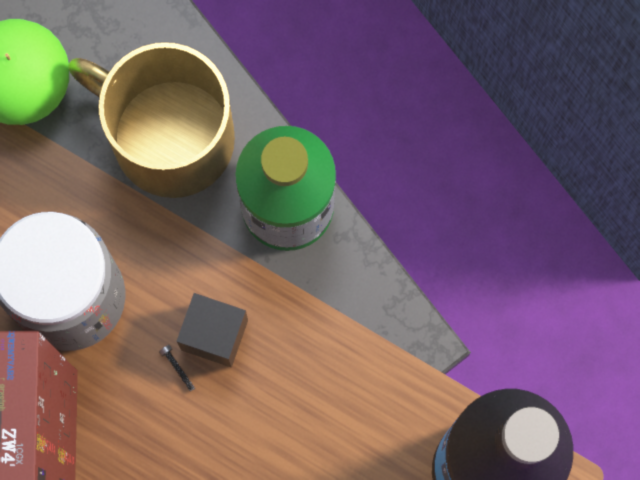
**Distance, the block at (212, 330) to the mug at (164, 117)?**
0.17 m.

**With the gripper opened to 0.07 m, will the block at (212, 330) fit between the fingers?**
Yes.

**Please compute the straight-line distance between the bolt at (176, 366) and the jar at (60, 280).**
0.14 m.

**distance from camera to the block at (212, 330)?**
1.36 m.

